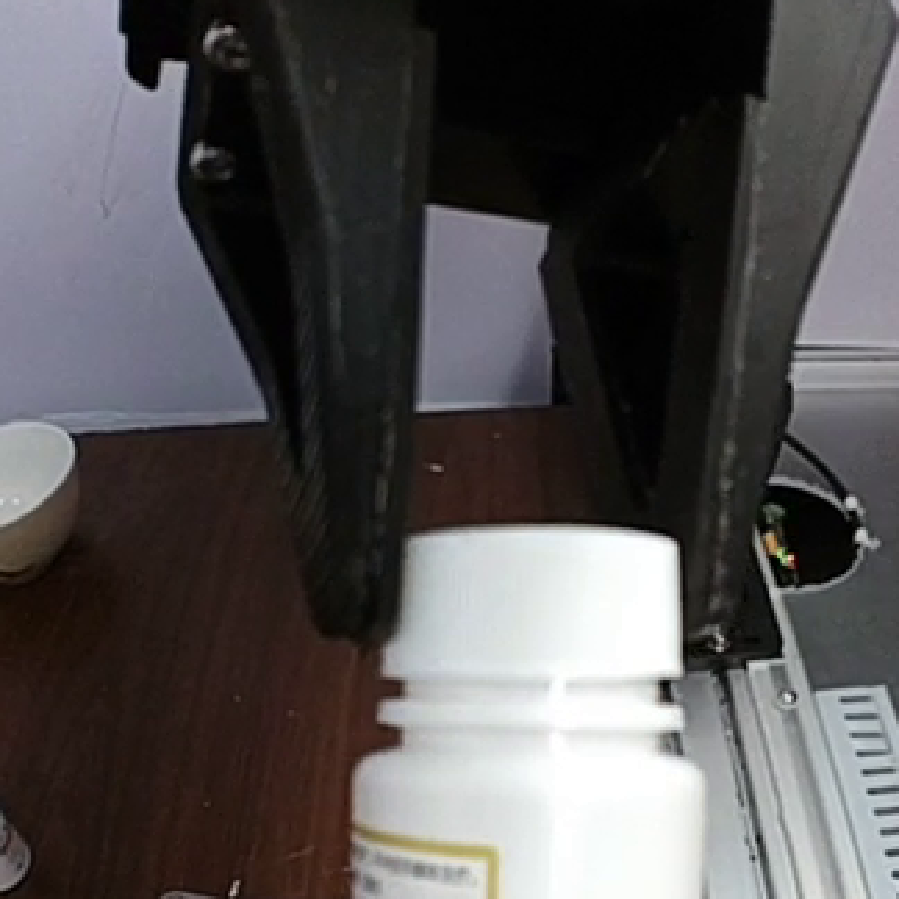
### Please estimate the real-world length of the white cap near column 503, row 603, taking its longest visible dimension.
0.024m.

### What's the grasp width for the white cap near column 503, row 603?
0.012m.

